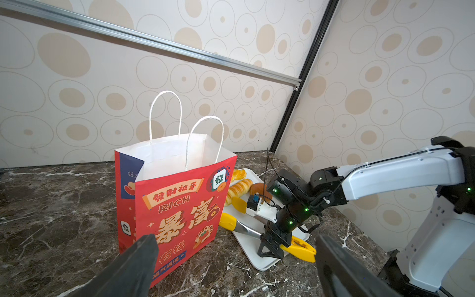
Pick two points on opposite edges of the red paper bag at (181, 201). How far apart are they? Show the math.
Actual size ≈ 22.7 cm
Endpoints: (117, 204), (225, 199)
Size in the image = sqrt((225 - 117)^2 + (204 - 199)^2) = 108 px
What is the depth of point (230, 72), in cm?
74.0
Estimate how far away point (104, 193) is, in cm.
51.0
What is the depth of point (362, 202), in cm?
75.8
